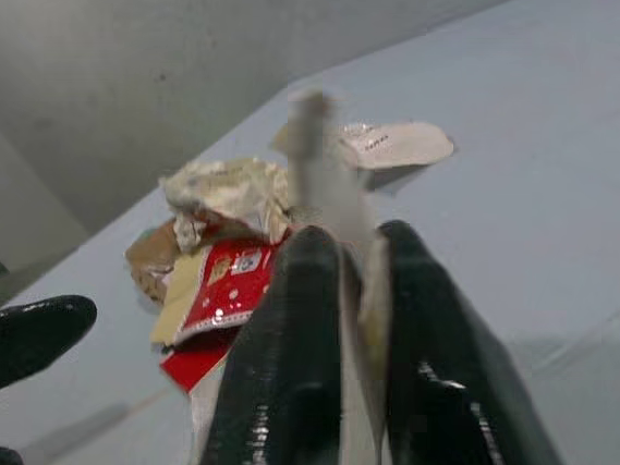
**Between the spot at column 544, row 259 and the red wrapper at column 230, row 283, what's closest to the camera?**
the spot at column 544, row 259

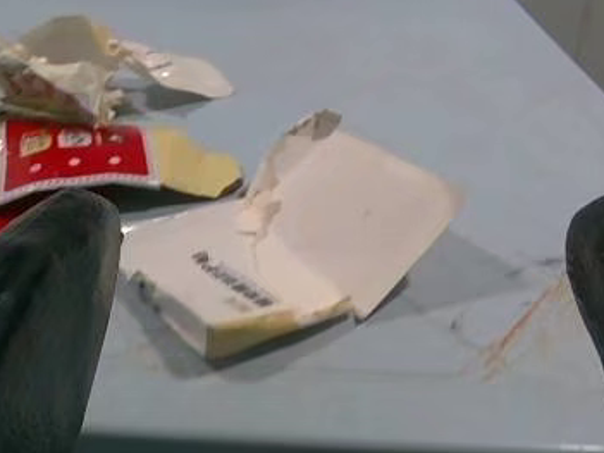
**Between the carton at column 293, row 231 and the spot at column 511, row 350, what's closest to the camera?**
the spot at column 511, row 350

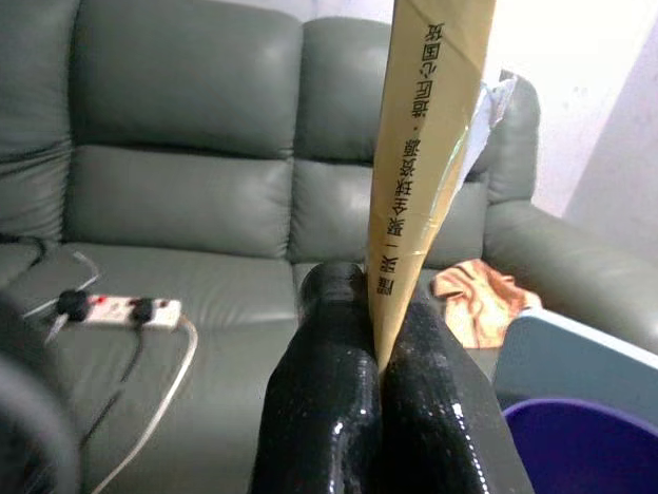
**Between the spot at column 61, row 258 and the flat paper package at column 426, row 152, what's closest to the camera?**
the flat paper package at column 426, row 152

